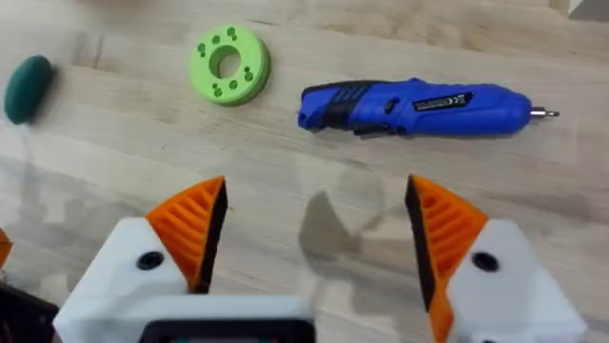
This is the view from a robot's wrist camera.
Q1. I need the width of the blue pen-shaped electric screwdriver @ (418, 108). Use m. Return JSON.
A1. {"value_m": 0.046}

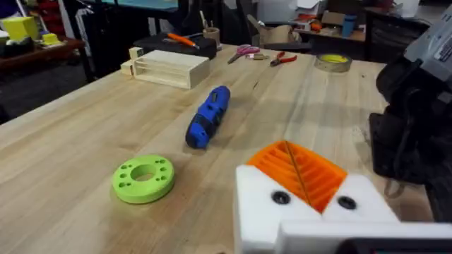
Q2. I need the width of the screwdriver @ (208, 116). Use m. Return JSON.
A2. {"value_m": 0.050}

